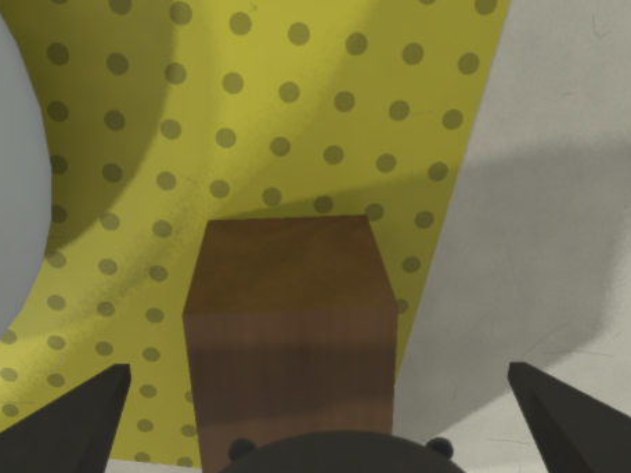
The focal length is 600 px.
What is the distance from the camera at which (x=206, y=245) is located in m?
0.160

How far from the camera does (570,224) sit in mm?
183

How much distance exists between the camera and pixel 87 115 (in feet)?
0.526

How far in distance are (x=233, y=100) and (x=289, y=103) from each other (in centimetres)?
1.5

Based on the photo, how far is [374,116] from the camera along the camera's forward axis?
16.5 cm

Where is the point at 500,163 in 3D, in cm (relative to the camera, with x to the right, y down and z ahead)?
(5.3, -2.1, 17.4)

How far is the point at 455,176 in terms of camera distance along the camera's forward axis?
0.571 feet

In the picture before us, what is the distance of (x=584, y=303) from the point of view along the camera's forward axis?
0.196m

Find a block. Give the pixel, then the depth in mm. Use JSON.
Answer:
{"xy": [288, 332], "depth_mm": 132}

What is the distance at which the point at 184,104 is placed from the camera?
0.527 feet

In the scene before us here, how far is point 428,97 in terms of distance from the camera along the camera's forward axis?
164mm

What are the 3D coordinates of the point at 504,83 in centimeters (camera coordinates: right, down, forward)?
(5.1, -4.2, 16.4)

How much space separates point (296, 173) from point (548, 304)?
0.093 m
